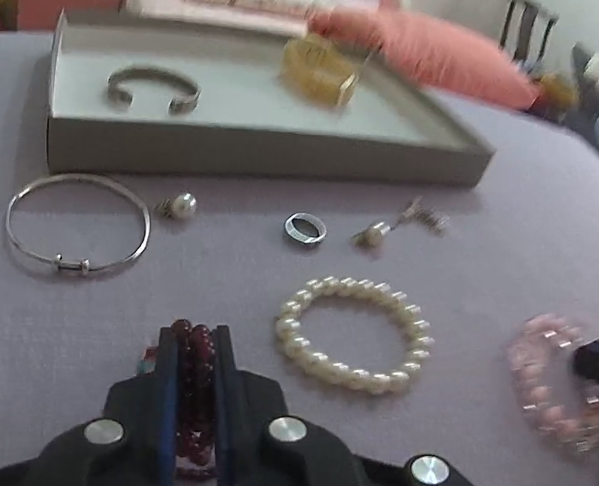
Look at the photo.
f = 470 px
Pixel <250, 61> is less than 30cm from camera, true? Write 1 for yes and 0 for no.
0
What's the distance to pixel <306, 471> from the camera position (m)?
0.064m
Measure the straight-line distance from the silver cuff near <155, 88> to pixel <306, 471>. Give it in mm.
319mm
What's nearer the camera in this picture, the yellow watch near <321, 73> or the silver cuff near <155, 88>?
the silver cuff
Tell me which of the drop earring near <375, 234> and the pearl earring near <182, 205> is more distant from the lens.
the drop earring
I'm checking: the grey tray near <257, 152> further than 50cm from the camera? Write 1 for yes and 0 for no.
0
